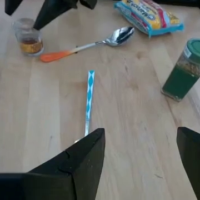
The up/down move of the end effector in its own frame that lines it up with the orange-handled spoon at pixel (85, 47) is 3.6 centimeters up.
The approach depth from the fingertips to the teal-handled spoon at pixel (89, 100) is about 18.0 centimeters.
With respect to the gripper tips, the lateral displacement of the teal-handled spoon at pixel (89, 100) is 6.5 centimeters left.
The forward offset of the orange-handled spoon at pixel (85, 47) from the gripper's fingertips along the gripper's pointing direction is 28.4 centimeters.
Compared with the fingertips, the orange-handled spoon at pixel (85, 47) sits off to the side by 8.7 centimeters left.
